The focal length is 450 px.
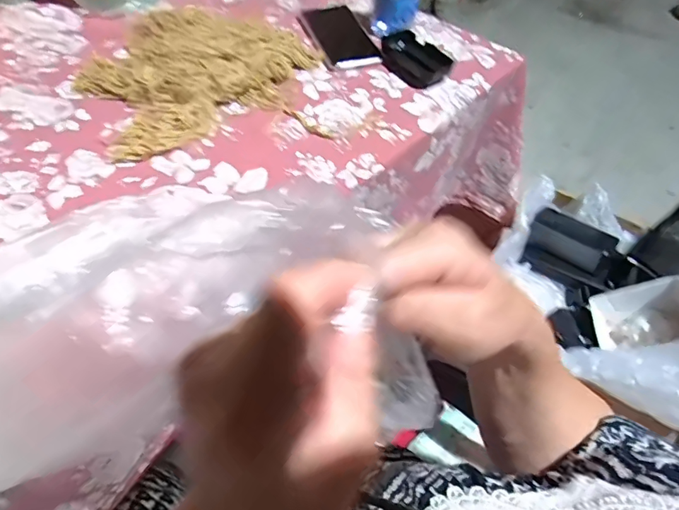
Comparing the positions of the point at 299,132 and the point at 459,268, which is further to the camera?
the point at 299,132

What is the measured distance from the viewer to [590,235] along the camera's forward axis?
0.72 metres

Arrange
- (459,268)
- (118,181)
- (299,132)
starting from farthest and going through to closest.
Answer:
1. (299,132)
2. (118,181)
3. (459,268)

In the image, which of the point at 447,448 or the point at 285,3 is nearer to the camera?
the point at 447,448

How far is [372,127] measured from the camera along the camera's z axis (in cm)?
53.3

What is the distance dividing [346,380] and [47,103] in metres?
0.58

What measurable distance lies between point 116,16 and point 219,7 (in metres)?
0.16

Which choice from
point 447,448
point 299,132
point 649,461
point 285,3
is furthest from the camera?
point 285,3

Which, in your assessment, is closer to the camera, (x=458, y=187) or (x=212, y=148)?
(x=212, y=148)

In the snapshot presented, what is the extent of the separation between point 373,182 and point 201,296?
31.7 cm

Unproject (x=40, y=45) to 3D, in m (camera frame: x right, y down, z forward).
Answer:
(-0.425, -0.298, 0.638)

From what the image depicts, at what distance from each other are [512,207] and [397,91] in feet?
1.09

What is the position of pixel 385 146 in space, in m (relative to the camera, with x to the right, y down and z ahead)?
(0.053, -0.126, 0.517)

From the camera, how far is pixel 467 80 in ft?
1.96

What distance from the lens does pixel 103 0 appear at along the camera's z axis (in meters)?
0.66

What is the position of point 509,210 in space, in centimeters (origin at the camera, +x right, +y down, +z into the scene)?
(30.0, -7.8, 79.0)

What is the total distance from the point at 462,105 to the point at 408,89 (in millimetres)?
71

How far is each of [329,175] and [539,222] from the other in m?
0.42

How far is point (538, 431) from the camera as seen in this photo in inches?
12.25

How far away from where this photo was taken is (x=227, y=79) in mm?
543

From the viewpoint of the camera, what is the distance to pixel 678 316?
59.9cm

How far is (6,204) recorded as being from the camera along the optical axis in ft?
1.48

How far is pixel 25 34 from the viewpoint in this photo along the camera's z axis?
2.135ft
